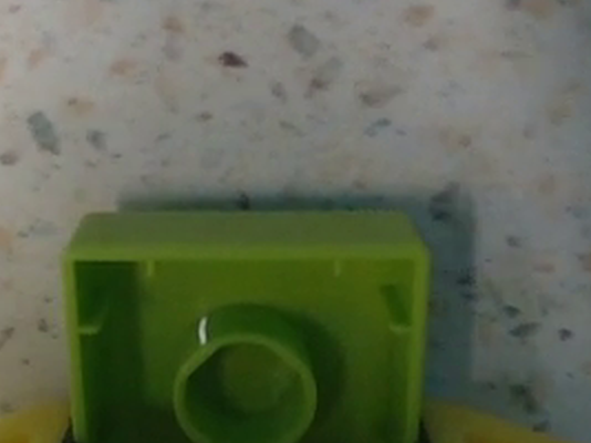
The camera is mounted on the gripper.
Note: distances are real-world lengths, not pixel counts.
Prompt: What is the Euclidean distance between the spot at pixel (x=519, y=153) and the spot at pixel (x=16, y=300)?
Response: 2.1 inches.

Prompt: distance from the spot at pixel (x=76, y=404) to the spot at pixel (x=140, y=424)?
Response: 0.3 inches.

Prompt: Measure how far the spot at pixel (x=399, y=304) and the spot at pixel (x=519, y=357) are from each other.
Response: 0.9 inches.

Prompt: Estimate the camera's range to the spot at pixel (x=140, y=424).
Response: 3.3 inches.

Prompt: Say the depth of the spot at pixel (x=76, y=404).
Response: 3.1 inches.

